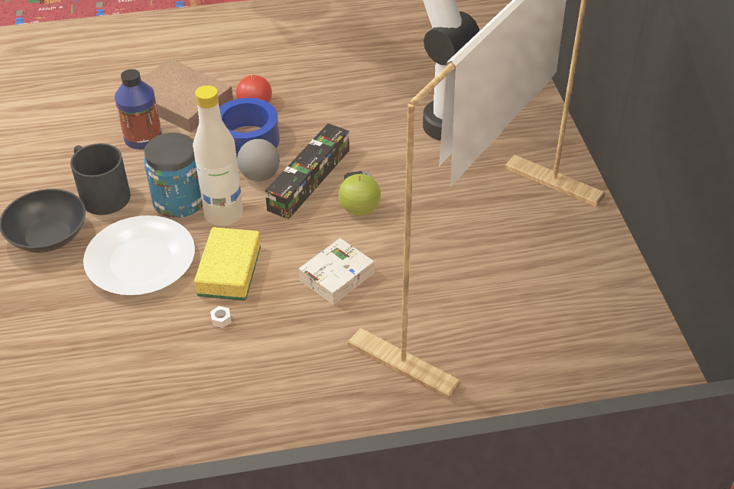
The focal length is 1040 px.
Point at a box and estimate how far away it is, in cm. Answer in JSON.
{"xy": [181, 92], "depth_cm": 176.5}
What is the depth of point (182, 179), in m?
1.535
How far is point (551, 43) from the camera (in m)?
1.341
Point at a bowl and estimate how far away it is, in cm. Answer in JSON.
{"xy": [43, 220], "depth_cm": 158.6}
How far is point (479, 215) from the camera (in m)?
1.594
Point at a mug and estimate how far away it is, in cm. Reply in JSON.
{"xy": [104, 186], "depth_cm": 156.1}
